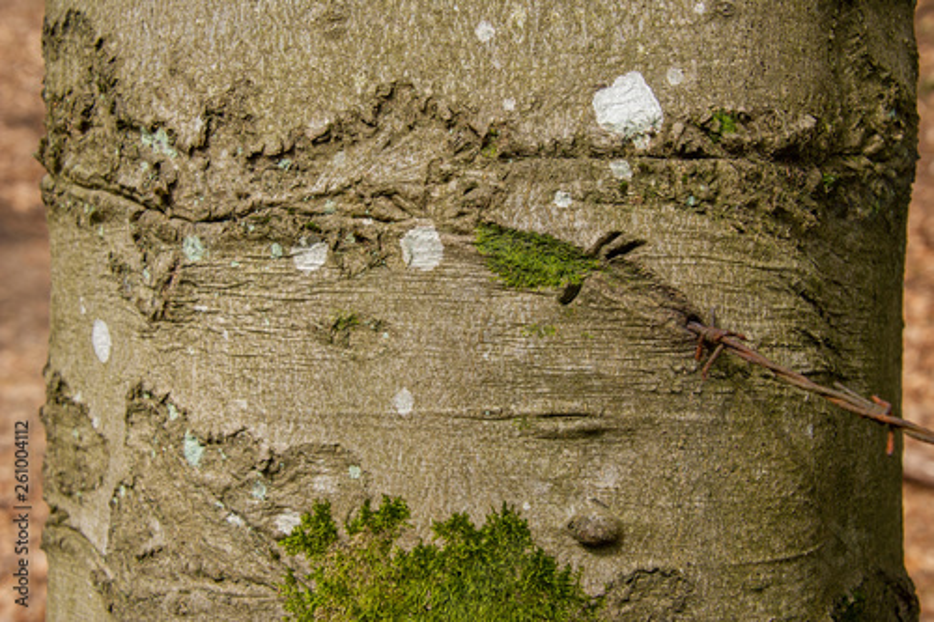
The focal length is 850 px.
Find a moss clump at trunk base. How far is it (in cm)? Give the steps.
Pixel: (426, 572)
Opposite edges: (281, 542), (576, 579)
Apparent span = sqrt((576 - 281)**2 + (579 - 542)**2) = 297 px
Actual span ~ 14.9 cm
Distance = focal length * actual span / apparent span = 850 * 14.9 / 297 = 42.6 cm
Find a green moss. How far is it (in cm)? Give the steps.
Pixel: (533, 258)
Opposite edges: (477, 245), (596, 269)
Apparent span = sqrt((596 - 477)**2 + (269 - 245)**2) = 121 px
Actual span ~ 6.0 cm
Distance = focal length * actual span / apparent span = 850 * 6.0 / 121 = 42.1 cm
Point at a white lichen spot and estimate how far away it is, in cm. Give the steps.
Pixel: (628, 107)
Opposite edges: (596, 92), (660, 124)
Apparent span = sqrt((660 - 596)**2 + (124 - 92)**2) = 72 px
Actual span ~ 3.4 cm
Distance = focal length * actual span / apparent span = 850 * 3.4 / 72 = 40.1 cm
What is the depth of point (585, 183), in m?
0.41
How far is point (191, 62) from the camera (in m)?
0.44
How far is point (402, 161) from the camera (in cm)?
41.6
